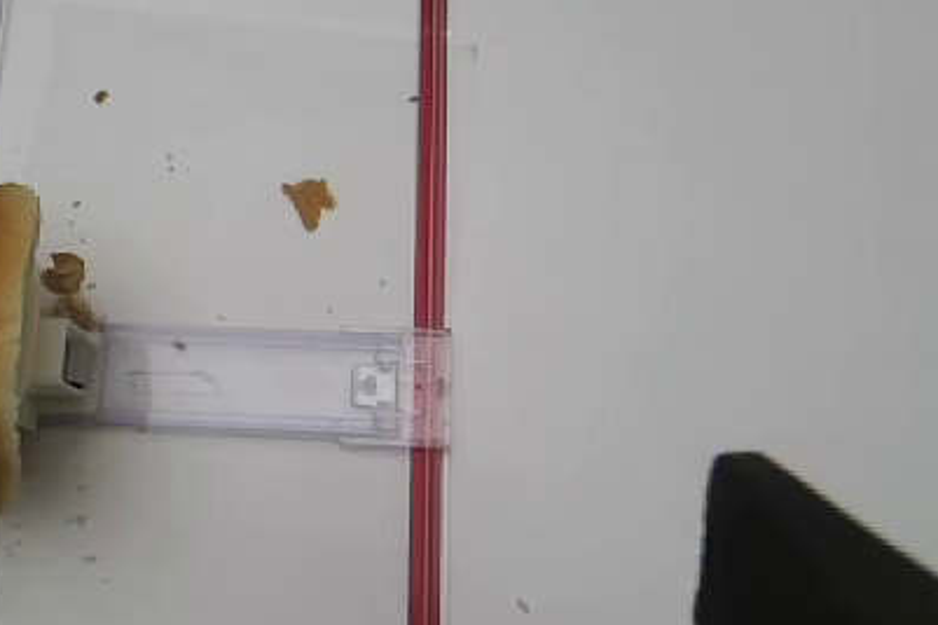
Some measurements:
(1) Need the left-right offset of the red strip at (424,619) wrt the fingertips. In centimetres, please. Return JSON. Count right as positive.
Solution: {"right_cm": 2.5}
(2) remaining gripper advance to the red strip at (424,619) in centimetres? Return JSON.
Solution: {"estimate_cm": 18.2}
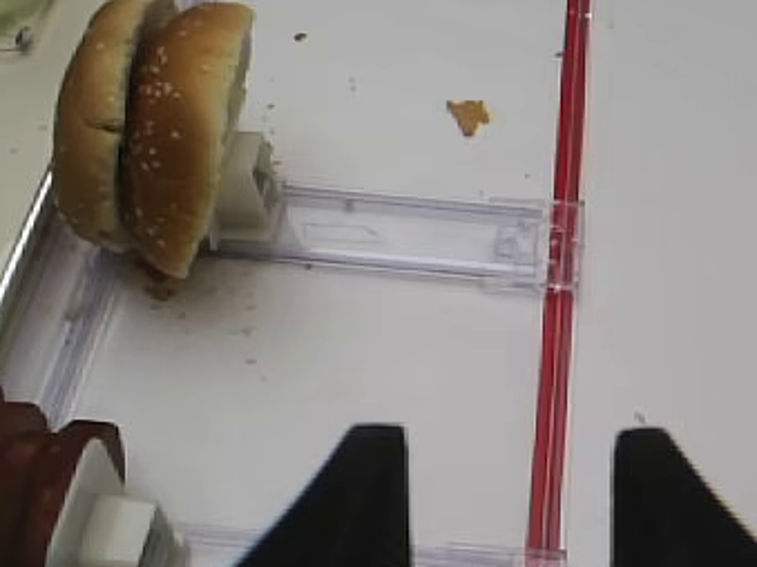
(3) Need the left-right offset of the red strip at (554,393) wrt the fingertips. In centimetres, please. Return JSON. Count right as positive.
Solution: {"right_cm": 1.6}
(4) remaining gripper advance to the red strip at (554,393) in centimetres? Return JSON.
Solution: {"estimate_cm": 22.5}
